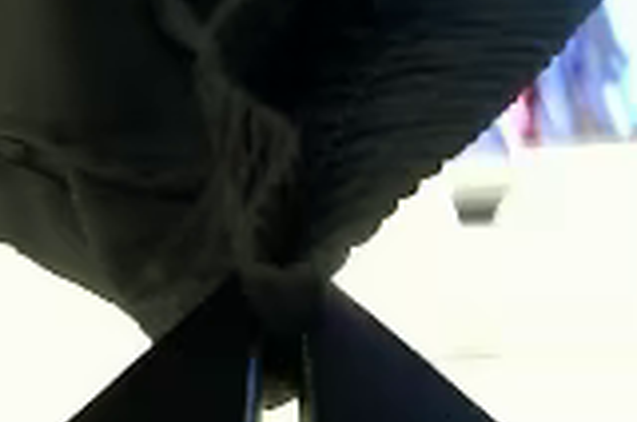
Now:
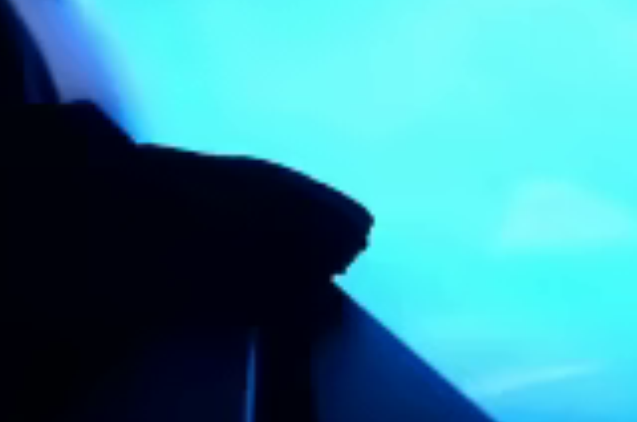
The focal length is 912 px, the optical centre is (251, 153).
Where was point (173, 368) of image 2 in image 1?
on the gripper
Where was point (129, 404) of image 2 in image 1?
on the gripper
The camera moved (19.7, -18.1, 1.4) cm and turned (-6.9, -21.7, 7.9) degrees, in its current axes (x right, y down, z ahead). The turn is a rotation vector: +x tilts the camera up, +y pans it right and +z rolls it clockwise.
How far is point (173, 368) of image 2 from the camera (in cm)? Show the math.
Match in image 1: it moves with the camera, so can't triangulate
Depth by eye ≈ 11.8 cm
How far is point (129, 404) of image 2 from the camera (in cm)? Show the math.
Match in image 1: it moves with the camera, so can't triangulate
Depth by eye ≈ 10.9 cm
